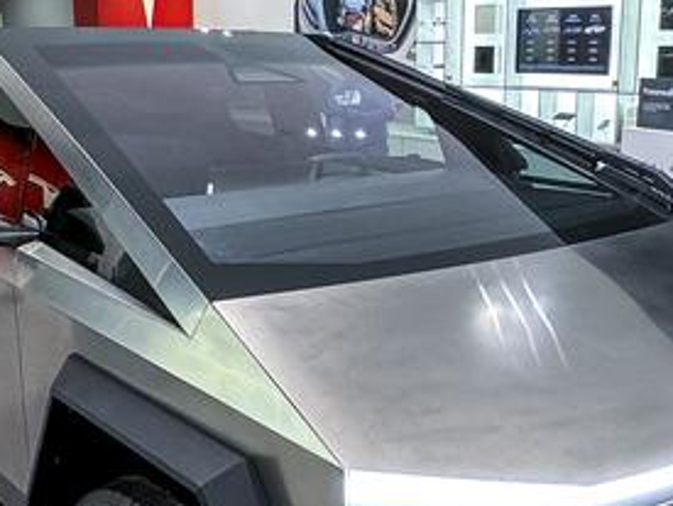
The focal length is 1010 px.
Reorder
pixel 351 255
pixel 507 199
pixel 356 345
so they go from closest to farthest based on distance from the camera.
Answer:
1. pixel 356 345
2. pixel 351 255
3. pixel 507 199

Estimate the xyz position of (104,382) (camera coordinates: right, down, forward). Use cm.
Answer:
(-33, 19, 141)

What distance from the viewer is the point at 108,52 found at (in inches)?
77.9

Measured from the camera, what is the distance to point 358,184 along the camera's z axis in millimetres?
1841

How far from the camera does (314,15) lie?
9.41 meters

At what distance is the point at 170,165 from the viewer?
64.7 inches

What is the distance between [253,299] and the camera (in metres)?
1.31

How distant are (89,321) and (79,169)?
25 centimetres

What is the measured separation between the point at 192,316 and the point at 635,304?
618 millimetres

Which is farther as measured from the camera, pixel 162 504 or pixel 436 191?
pixel 436 191

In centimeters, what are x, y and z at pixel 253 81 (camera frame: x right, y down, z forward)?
(-17, -34, 208)

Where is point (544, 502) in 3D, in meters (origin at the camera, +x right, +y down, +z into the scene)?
(0.21, 0.26, 1.06)

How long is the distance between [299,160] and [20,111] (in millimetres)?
508

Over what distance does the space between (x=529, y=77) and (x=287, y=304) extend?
688 cm

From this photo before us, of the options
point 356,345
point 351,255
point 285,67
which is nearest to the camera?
point 356,345

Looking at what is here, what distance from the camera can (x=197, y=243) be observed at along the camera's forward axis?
142 centimetres

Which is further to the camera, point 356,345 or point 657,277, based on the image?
point 657,277

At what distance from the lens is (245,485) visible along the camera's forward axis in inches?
45.0

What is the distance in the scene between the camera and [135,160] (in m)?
1.60

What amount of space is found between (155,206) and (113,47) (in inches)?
25.6

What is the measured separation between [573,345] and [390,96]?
1.04 metres

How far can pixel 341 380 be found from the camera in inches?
46.2

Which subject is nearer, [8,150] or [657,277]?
[657,277]
